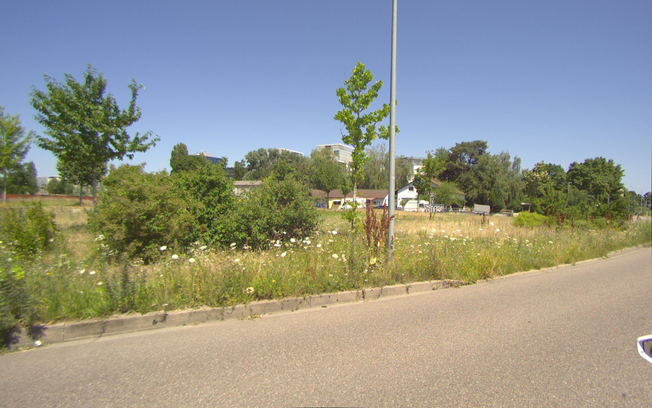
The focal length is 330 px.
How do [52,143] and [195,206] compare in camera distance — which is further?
[52,143]

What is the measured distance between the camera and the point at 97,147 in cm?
1231

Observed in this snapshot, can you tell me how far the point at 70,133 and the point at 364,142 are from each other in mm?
9139

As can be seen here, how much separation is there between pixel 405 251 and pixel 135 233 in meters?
5.59

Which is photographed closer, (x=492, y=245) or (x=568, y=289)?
(x=568, y=289)

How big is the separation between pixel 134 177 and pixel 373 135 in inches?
267

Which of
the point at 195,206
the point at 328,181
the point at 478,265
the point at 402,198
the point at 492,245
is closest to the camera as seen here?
the point at 478,265

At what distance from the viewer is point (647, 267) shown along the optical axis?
364 inches

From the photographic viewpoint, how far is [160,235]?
6.63 metres

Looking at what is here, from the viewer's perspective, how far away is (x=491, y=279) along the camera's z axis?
7.35 meters

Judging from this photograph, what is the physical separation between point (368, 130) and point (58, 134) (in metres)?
9.27

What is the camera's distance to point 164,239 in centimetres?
791

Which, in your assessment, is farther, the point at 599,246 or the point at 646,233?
the point at 646,233

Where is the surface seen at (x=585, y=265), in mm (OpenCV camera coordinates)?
(7170, 1588, 9340)

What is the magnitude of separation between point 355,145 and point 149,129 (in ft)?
24.5

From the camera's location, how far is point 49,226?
7.04m

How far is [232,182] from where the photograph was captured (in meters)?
9.43

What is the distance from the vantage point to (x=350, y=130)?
10.3 meters

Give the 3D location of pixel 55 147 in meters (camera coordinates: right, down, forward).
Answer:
(-8.27, -1.73, 10.13)

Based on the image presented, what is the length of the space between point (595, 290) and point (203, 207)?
27.9ft

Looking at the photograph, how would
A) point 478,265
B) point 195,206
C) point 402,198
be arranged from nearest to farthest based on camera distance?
point 478,265 → point 195,206 → point 402,198

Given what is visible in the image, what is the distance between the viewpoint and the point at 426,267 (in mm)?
6971

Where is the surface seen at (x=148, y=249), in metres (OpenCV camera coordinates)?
(-3.51, 0.80, 6.53)
